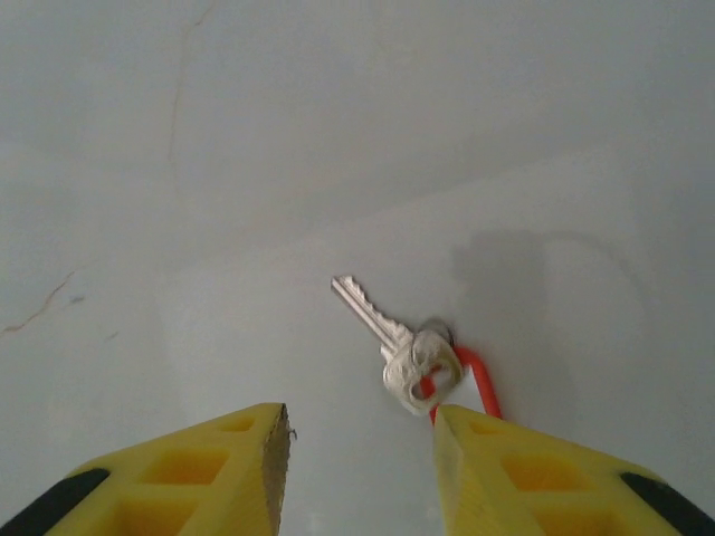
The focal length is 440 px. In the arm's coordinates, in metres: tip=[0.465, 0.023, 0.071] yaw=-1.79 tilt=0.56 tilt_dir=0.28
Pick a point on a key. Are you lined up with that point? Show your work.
Key: pixel (385, 328)
Where the gripper would land: (407, 373)
Offset right in the picture ≈ -0.007 m
Offset up in the picture ≈ 0.015 m
Picture right, in the arm's axes = (cos(yaw), sin(yaw)) = (cos(-1.79), sin(-1.79)) = (-0.217, -0.976)
Picture up, in the arm's axes = (-sin(yaw), cos(yaw)) = (0.976, -0.217)
Move = offset right × picture right + offset up × picture up = -0.007 × (-0.217, -0.976) + 0.015 × (0.976, -0.217) = (0.016, 0.004) m
Target = tip + move = (0.465, 0.023) + (0.016, 0.004) = (0.481, 0.027) m
Length of the move = √(0.016² + 0.004²) = 0.016 m
Lined up (within 0.02 m)? 0.016 < 0.02, so yes
